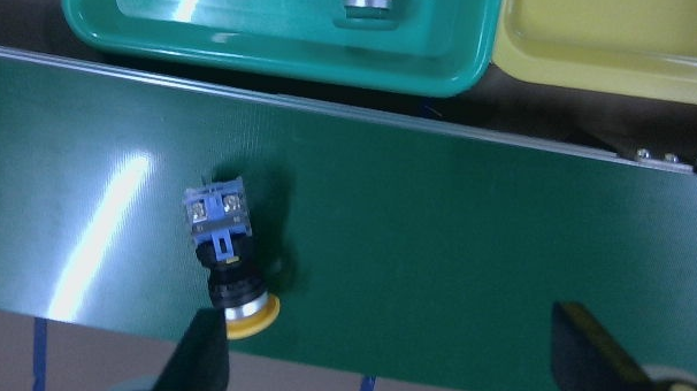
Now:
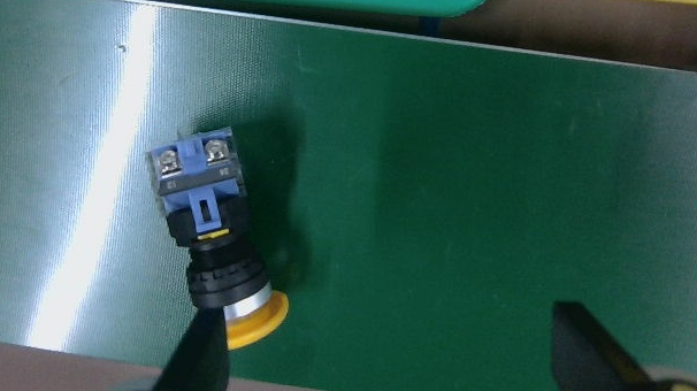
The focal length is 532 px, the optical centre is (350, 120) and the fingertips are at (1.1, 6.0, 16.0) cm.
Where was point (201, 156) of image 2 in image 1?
[221, 208]
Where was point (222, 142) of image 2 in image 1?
[236, 196]
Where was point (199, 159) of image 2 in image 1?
[219, 209]
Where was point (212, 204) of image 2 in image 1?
[227, 241]
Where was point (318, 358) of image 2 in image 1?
[301, 340]
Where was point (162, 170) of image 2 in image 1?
[193, 217]
